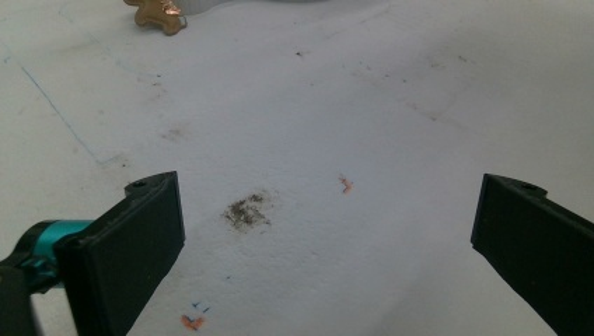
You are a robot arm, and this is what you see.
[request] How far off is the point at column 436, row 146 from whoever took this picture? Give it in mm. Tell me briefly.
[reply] Somewhere near 198 millimetres.
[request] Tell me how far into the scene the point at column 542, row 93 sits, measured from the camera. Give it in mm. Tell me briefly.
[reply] Depth: 248 millimetres.
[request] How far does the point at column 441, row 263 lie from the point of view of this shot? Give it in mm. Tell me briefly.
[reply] Roughly 145 millimetres.
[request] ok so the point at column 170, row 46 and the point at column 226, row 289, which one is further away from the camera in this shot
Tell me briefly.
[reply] I'd go with the point at column 170, row 46.
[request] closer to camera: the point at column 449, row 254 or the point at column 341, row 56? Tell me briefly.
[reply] The point at column 449, row 254 is closer.
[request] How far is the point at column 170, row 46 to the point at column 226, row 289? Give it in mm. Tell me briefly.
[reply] roughly 211 millimetres
